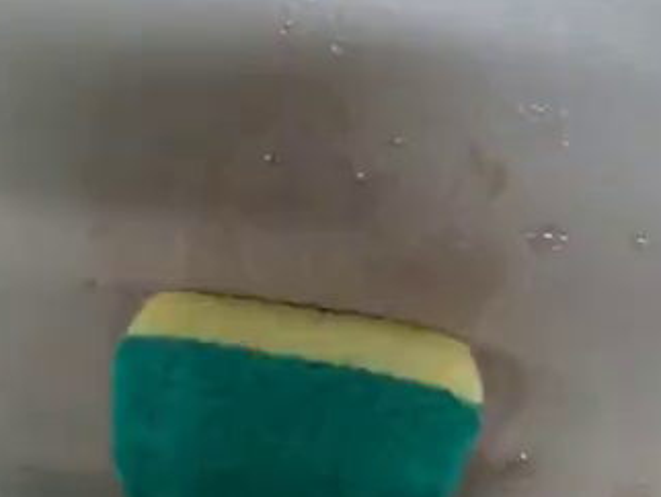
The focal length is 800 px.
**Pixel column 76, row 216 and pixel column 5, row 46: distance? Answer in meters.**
0.034

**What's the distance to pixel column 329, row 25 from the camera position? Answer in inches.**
6.0

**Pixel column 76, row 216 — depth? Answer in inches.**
6.3

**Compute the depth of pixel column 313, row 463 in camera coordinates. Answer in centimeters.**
13.7

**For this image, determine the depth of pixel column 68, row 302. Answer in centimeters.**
16.6

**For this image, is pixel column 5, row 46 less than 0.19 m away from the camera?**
Yep.

